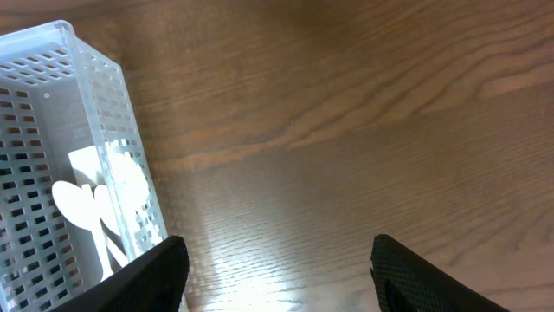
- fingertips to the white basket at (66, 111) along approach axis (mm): 235
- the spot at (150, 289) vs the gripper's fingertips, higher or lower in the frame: lower
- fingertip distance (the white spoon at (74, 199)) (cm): 30
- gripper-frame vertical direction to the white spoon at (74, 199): down
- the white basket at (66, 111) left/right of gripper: left
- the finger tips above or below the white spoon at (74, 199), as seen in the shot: below
